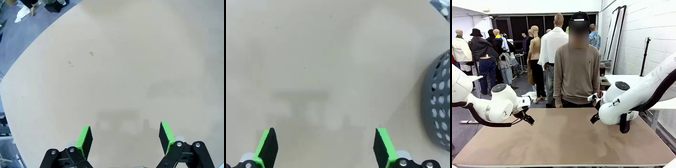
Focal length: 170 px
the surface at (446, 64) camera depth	23 centimetres
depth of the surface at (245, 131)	22 centimetres
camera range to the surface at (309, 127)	24 centimetres
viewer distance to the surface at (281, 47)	24 centimetres
